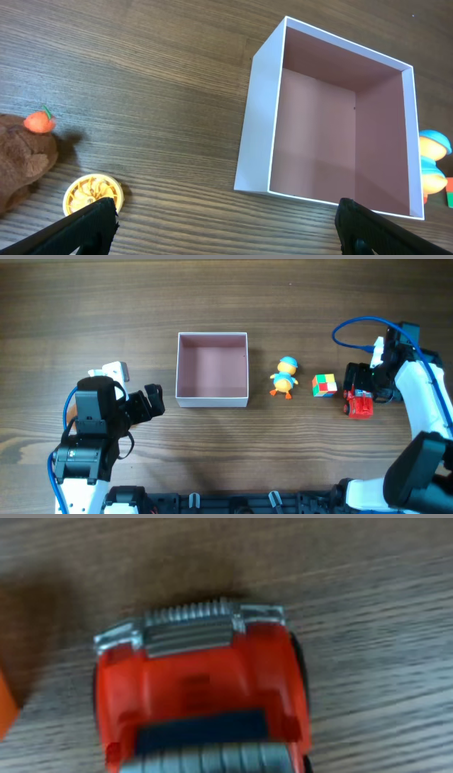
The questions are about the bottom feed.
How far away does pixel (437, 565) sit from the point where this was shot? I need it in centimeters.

16.0

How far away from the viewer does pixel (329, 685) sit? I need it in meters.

0.171

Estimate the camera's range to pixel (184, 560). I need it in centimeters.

15.2

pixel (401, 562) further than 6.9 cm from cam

yes

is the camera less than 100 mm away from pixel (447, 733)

no

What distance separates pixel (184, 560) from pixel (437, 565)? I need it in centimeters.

8.5

